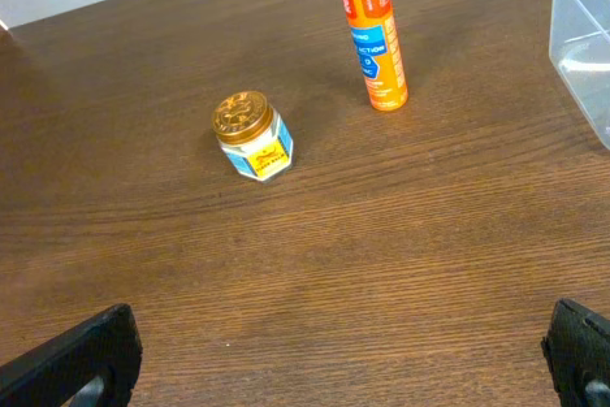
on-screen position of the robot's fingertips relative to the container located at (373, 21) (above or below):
below
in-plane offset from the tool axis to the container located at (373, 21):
right: 1.6cm, then up: 4.5cm
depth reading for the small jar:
26.1cm
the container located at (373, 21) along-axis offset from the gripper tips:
19.5cm
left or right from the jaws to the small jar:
left
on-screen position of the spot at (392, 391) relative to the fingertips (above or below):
below
